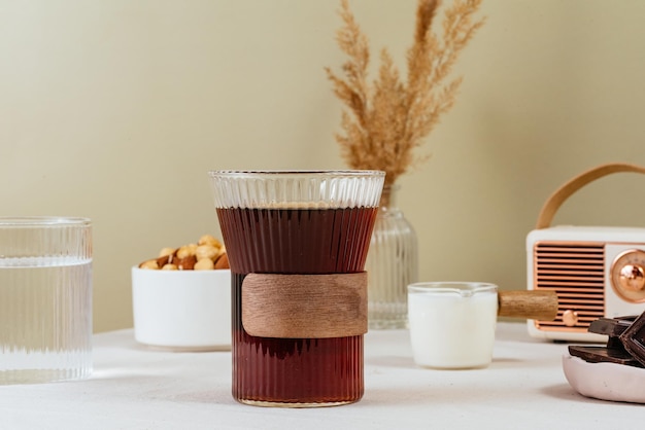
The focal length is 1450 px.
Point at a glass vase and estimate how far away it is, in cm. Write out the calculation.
Location: (391, 264)
Opposite edges: (387, 328), (395, 184)
Span in pixels = √((395 − 387)² + (328 − 184)²) = 144 px
Physical span ≈ 9.9 cm
Distance = focal length × physical span / span in pixels = 1450 × 9.9 / 144 = 99.7 cm
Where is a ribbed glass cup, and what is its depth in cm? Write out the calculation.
Location: (295, 247)
Opposite edges: (293, 405), (297, 171)
Span in pixels = √((297 − 293)² + (405 − 171)²) = 234 px
Physical span ≈ 11.3 cm
Distance = focal length × physical span / span in pixels = 1450 × 11.3 / 234 = 70.0 cm
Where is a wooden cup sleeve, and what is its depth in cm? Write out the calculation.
Location: (304, 306)
Opposite edges: (242, 306), (366, 305)
Span in pixels = √((366 − 242)² + (306 − 305)²) = 124 px
Physical span ≈ 5.9 cm
Distance = focal length × physical span / span in pixels = 1450 × 5.9 / 124 = 69.0 cm
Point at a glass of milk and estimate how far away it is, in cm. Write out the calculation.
Location: (452, 323)
Opposite edges: (408, 307), (494, 339)
Span in pixels = √((494 − 408)² + (339 − 307)²) = 92 px
Physical span ≈ 5.1 cm
Distance = focal length × physical span / span in pixels = 1450 × 5.1 / 92 = 80.4 cm
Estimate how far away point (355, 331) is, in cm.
70.6
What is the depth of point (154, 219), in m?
1.130
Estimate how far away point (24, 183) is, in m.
1.123
